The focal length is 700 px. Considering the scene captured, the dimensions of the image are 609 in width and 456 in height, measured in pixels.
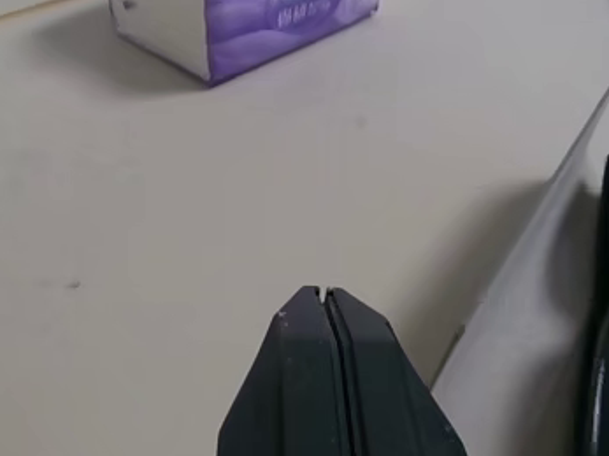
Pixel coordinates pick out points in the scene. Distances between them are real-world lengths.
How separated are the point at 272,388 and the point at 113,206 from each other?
0.628 feet

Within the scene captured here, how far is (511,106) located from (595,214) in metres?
0.081

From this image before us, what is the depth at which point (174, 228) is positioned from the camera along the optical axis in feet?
0.856

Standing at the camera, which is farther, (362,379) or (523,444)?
(523,444)

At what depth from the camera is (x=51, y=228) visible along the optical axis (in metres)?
0.260

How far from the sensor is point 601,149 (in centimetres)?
30.2

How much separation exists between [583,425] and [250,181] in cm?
15.9

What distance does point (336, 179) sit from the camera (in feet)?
0.936

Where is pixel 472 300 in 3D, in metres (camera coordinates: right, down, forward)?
(0.056, 0.025, 0.235)

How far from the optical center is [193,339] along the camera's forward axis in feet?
0.724

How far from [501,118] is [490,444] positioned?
0.173 metres

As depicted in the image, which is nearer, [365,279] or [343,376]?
[343,376]

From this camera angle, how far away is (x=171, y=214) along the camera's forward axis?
267 millimetres

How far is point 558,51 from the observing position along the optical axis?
367 millimetres

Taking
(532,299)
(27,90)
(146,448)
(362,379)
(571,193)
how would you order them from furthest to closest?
(27,90) → (571,193) → (532,299) → (146,448) → (362,379)

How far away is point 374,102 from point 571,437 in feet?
0.610

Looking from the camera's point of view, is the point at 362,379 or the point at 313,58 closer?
the point at 362,379

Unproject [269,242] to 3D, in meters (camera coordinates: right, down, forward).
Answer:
(-0.013, 0.006, 0.256)

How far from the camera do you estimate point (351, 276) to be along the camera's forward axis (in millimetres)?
243

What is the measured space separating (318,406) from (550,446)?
124 mm

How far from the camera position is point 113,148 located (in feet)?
0.989

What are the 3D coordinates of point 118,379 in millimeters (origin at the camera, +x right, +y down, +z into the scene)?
(-58, 47, 207)

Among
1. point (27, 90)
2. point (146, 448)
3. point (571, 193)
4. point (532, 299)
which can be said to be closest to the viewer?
point (146, 448)
